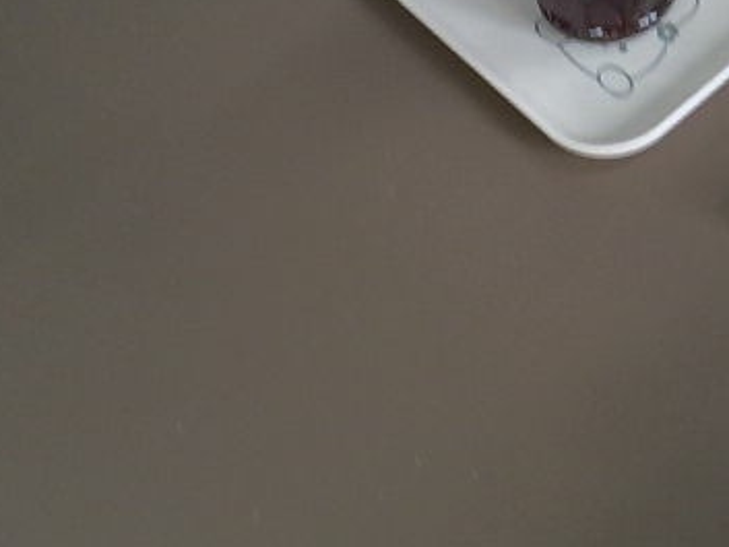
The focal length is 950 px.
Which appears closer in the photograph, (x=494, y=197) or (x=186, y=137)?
(x=494, y=197)

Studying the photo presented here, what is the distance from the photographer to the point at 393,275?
418 millimetres

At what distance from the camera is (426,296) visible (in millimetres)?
410

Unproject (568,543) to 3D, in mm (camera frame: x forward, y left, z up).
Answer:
(352, -76, -101)

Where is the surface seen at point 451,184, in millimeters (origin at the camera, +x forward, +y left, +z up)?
(427, -39, 40)

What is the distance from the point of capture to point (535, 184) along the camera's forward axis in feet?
1.356

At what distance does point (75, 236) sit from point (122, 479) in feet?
0.416

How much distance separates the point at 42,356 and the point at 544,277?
23.3cm

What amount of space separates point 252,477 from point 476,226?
141 millimetres

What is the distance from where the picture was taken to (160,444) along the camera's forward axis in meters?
0.423

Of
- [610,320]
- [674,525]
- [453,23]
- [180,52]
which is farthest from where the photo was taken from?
[180,52]

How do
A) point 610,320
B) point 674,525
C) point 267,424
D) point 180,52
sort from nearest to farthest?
point 674,525
point 610,320
point 267,424
point 180,52

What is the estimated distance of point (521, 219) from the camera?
1.342ft

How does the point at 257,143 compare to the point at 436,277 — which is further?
the point at 257,143

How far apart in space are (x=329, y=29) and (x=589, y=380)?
0.226 meters

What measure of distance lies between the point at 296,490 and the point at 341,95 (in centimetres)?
18.8

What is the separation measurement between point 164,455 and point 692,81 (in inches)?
11.03

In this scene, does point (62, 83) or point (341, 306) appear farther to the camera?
point (62, 83)

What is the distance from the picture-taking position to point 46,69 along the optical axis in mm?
533

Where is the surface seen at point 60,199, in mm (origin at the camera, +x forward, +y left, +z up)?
(494, 149, 37)

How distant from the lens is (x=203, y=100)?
0.491m

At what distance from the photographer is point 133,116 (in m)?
0.501

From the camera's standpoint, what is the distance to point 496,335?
1.287ft
